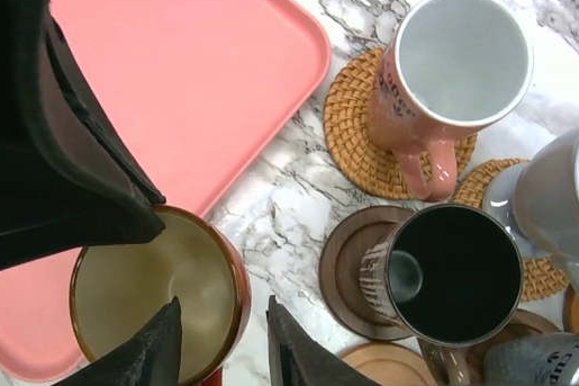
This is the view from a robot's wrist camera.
1. What's the lateral misalignment of the small orange cup @ (120, 284) relative to the jaws (mm)?
40 mm to the left.
2. side-to-side offset of the grey-white cup @ (550, 359) from fingertips
(Unit: mm)
163 mm to the right.
